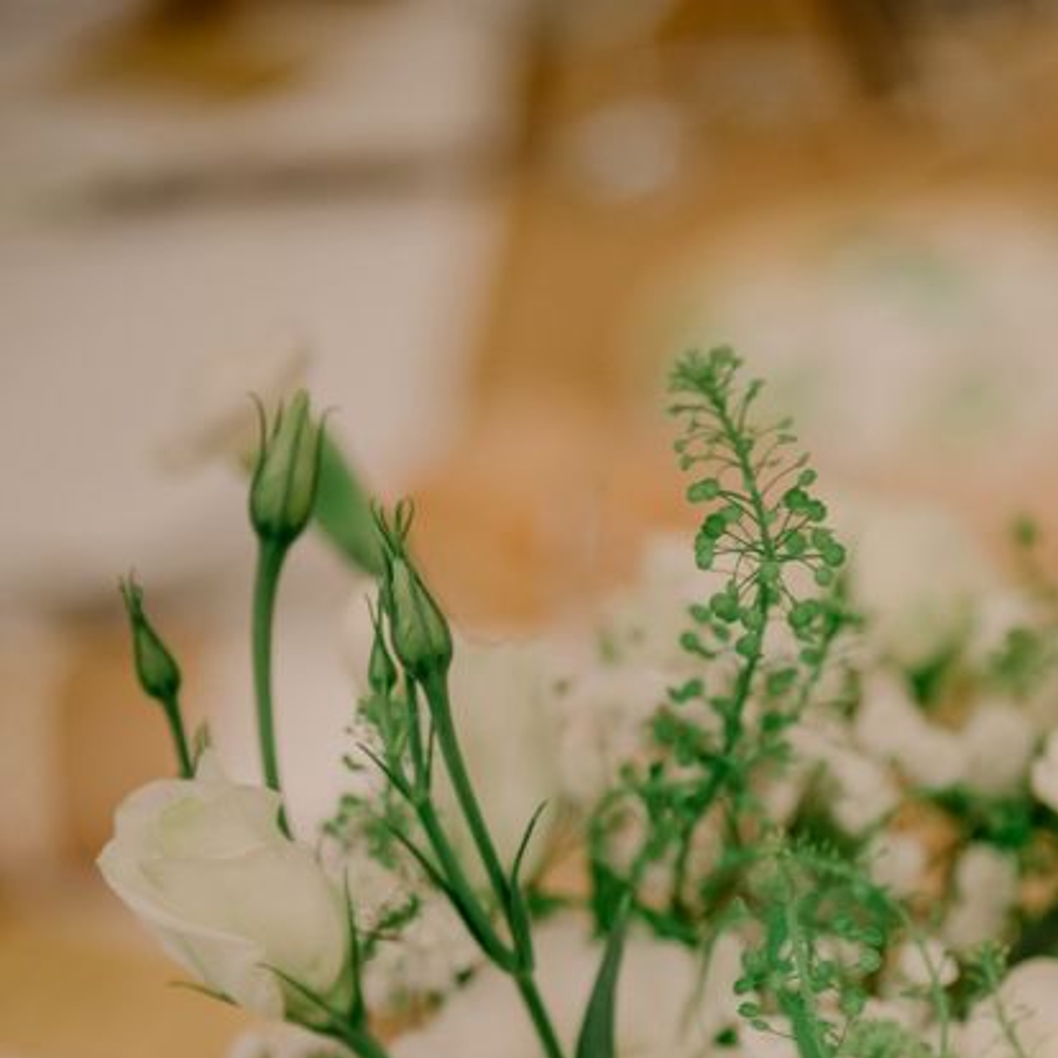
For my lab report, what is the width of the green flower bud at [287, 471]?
0.5 inches
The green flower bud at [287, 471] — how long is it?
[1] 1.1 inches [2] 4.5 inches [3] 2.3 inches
1
